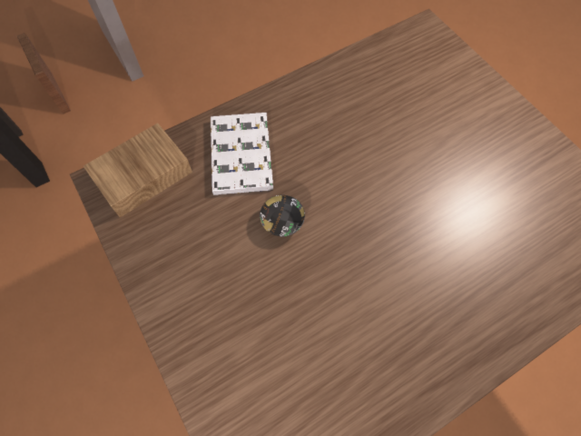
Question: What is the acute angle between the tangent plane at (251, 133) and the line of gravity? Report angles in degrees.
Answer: 90

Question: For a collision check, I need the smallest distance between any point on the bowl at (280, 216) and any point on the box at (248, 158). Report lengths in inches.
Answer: 1.6

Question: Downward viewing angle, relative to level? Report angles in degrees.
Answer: 64

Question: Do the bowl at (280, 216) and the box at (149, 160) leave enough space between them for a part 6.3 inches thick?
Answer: Yes.

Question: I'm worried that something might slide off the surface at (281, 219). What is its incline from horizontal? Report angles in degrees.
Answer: 0

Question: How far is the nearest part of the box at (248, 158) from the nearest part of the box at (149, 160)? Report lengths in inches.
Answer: 2.2

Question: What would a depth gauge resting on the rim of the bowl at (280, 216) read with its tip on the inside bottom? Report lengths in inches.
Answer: 1.3

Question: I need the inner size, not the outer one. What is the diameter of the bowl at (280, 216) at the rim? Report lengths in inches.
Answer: 4.3

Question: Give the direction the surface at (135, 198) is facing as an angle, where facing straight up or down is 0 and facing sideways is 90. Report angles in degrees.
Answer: 90

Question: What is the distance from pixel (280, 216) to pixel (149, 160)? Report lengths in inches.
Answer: 14.3

